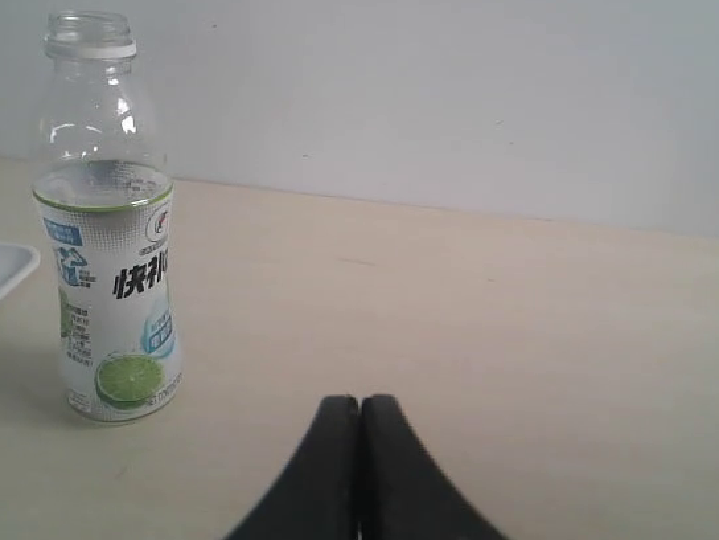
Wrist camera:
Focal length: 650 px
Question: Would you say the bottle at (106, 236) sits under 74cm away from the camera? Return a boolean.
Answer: true

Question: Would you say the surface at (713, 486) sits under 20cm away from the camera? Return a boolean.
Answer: false

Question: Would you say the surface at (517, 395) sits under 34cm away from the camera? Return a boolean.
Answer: false

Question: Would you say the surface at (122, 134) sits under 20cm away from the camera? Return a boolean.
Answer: false

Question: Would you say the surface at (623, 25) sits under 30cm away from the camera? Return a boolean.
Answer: false

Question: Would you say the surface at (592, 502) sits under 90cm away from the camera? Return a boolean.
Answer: true

